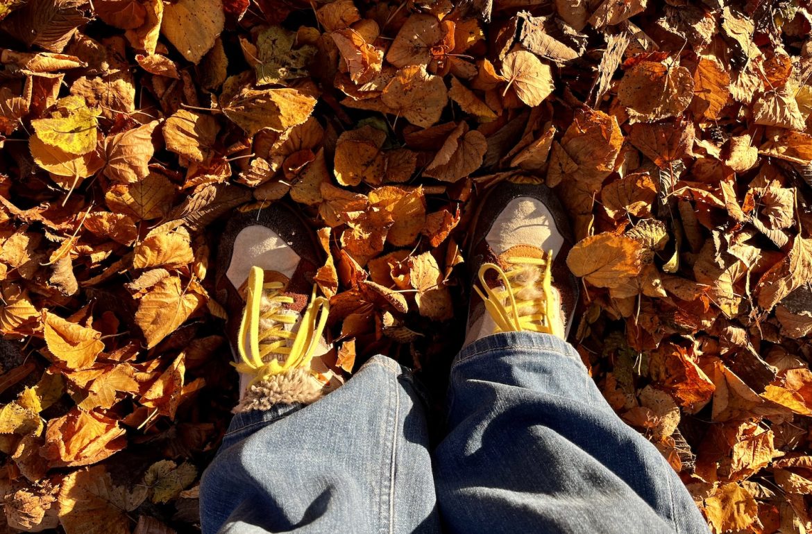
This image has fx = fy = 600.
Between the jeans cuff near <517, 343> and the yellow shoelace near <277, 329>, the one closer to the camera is the jeans cuff.
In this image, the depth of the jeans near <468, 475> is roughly 0.502 meters.
